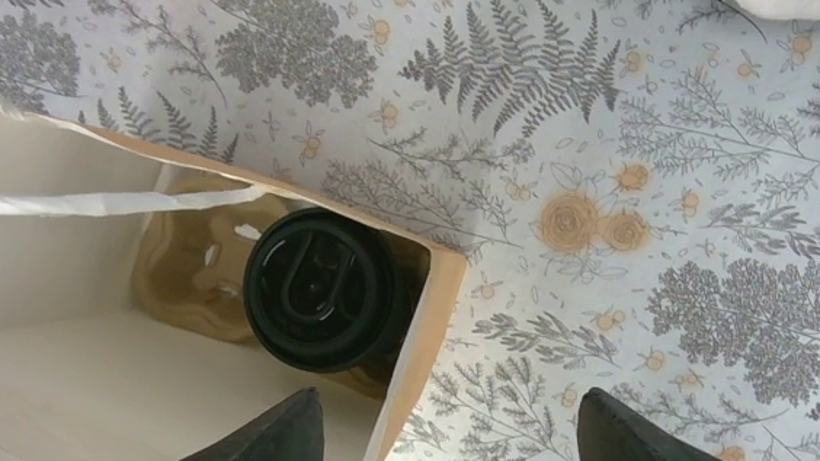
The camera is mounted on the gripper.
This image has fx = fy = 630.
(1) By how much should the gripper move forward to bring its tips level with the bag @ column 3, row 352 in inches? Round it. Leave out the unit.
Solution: 4
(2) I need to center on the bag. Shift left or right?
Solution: left
